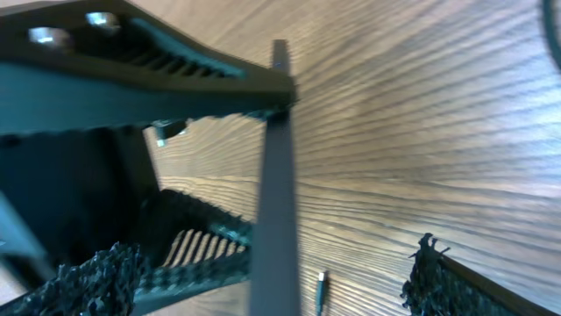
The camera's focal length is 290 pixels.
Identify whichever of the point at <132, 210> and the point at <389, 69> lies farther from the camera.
The point at <389, 69>
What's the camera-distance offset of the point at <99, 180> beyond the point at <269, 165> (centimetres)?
3.8 centimeters
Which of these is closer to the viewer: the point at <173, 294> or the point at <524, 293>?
The point at <173, 294>
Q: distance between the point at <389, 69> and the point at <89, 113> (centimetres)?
20.3 centimeters
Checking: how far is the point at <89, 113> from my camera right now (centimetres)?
6.6 centimeters
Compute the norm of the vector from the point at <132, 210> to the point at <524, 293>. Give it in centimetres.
21.1 centimeters
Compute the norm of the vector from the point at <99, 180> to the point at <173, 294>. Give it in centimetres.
5.7 centimeters
